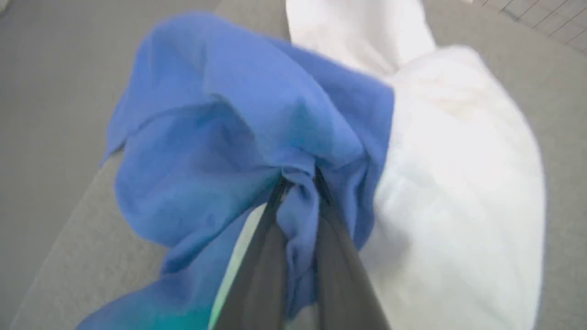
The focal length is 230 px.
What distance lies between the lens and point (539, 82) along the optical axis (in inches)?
8.52
